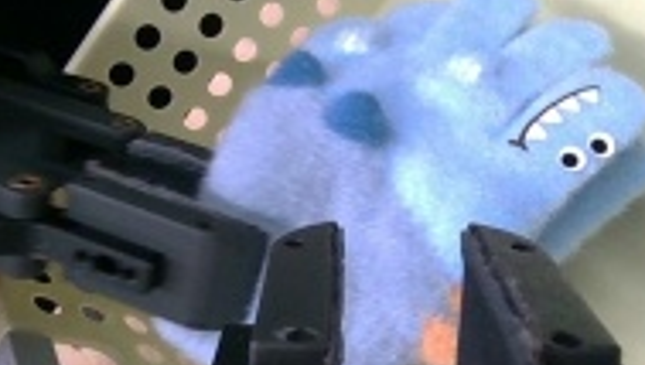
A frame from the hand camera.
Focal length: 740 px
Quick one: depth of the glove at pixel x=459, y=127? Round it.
About 16 centimetres
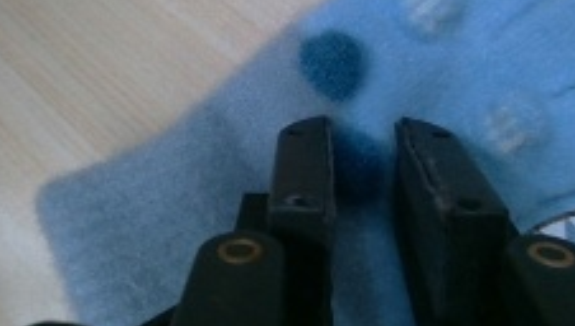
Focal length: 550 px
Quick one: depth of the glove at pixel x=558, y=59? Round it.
About 12 centimetres
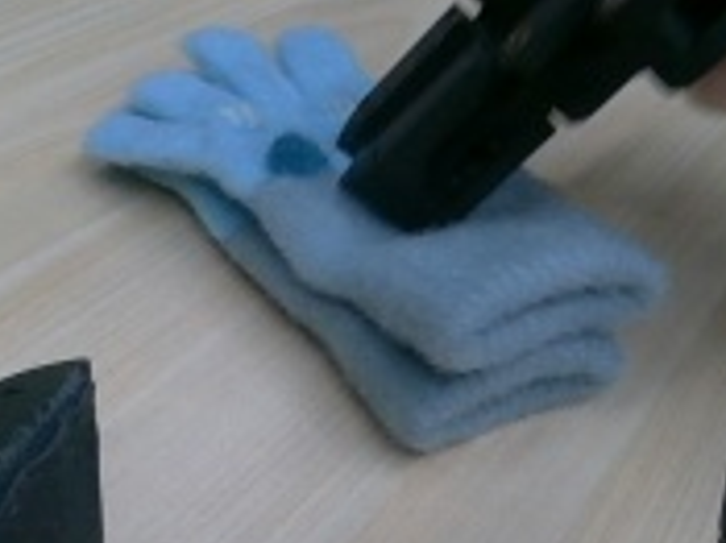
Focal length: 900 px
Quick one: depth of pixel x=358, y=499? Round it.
About 16 centimetres
